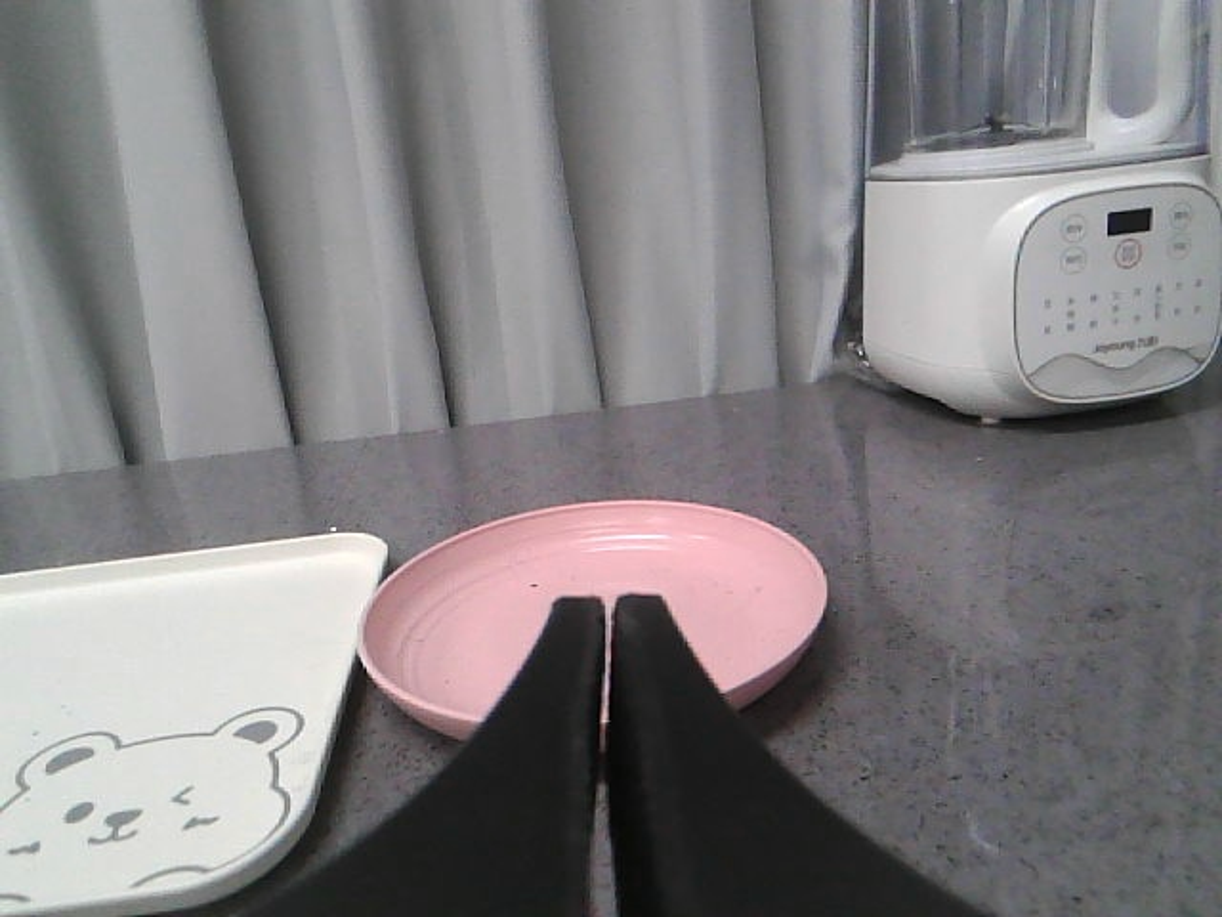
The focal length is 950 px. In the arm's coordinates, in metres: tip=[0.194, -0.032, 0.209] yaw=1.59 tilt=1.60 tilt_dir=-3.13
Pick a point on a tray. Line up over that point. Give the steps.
Tray: at (176, 682)
Where the gripper would land: below the picture
Error right in the picture ≈ -0.203 m
Error up in the picture ≈ 0.254 m
Picture right, in the arm's axes = (cos(yaw), sin(yaw)) = (cos(1.59), sin(1.59)) = (-0.019, 1.000)
Picture up, in the arm's axes = (-sin(yaw), cos(yaw)) = (-1.000, -0.019)
Move = error right × picture right + error up × picture up = -0.203 × (-0.019, 1.000) + 0.254 × (-1.000, -0.019) = (-0.250, -0.208) m
New position = tip + move = (0.194, -0.032) + (-0.250, -0.208) = (-0.056, -0.240) m
Length of the move = √((-0.250)² + (-0.208)²) = 0.325 m
Lined up before the move (within 0.02 m)? 0.325 ≥ 0.02, so no
